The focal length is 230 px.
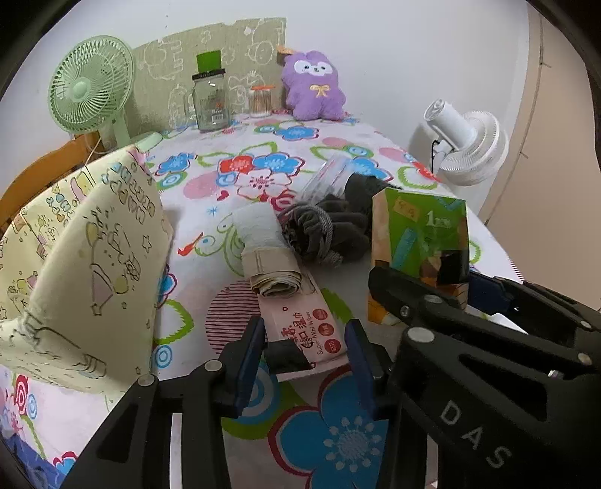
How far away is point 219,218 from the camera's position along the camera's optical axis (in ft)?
0.706

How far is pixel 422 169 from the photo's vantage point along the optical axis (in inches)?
11.94

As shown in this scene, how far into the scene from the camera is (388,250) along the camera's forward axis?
4.32 inches

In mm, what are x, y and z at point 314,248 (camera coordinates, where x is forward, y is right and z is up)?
(157, 8, 10)

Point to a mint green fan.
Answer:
[92, 85]

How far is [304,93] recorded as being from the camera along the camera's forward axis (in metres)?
0.405

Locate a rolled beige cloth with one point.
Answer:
(269, 263)

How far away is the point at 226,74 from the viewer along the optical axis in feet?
1.384

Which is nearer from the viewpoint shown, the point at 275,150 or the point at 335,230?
the point at 335,230

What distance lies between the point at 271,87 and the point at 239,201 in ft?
1.238

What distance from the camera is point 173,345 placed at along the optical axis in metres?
0.132

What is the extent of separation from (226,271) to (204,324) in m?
0.046

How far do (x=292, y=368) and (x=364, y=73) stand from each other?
729 mm

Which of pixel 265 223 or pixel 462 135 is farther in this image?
pixel 462 135

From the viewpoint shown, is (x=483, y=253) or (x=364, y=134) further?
(x=364, y=134)

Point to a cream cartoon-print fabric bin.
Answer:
(94, 271)

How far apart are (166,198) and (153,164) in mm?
160

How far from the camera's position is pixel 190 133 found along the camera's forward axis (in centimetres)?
42.3

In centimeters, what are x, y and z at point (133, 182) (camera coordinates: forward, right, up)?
(12.2, -11.8, 5.6)

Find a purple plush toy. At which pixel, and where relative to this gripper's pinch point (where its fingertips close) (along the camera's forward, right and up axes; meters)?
(314,87), offset (0.269, 0.025, 0.420)

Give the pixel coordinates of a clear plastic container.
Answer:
[327,175]

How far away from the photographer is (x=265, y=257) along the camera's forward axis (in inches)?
5.76

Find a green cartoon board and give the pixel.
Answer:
[210, 46]
